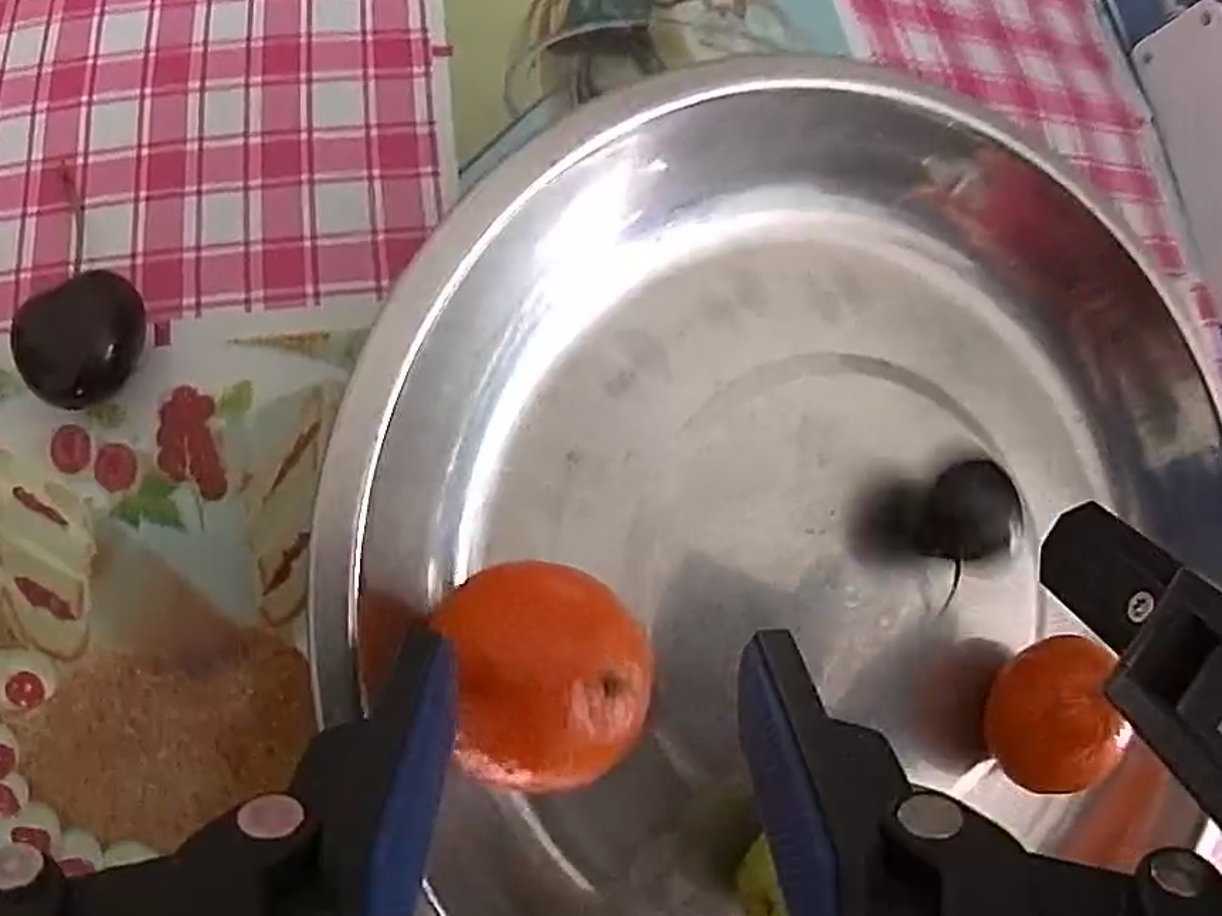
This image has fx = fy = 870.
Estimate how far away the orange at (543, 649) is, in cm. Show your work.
Physical size ≈ 3.9 cm
Opposite edges: (528, 562), (569, 789)
Apparent size = √((569 − 528)² + (789 − 562)²) = 231 px
Depth = focal length × physical size ÷ apparent size = 870 × 3.9 ÷ 231 = 14.7 cm
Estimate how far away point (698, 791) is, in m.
0.17
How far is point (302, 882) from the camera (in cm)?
6.8
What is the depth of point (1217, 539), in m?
0.19
